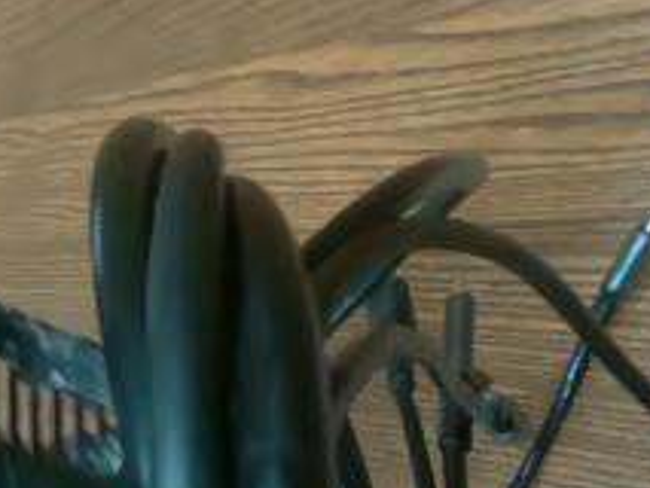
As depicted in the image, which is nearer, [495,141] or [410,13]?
[495,141]

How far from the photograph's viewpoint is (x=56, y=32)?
0.54 m

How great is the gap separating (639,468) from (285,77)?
8.18 inches

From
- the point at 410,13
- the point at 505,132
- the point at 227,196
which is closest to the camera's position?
the point at 227,196

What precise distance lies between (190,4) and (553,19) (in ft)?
0.62

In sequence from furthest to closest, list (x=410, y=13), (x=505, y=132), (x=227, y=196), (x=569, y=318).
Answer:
(x=410, y=13) > (x=505, y=132) > (x=569, y=318) > (x=227, y=196)

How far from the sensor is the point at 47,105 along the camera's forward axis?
21.02 inches

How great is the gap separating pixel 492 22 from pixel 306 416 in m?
0.29

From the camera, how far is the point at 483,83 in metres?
0.35

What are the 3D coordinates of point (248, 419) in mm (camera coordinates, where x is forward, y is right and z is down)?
(76, -6, 14)

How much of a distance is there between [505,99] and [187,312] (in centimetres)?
28.0

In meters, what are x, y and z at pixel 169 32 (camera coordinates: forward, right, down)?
(0.468, -0.074, -0.100)

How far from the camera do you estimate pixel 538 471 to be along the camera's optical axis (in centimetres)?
32.3

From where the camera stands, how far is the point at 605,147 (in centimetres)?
31.8

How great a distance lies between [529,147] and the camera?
33.5 centimetres

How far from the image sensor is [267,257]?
8.3 cm

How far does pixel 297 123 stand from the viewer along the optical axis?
1.337 ft

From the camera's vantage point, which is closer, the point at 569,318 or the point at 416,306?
the point at 569,318

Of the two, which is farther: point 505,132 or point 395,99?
point 395,99

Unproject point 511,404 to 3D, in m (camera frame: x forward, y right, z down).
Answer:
(0.331, 0.061, 0.053)

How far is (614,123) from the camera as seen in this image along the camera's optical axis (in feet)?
1.04

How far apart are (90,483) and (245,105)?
1.103ft

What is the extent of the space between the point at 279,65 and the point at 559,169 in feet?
0.46
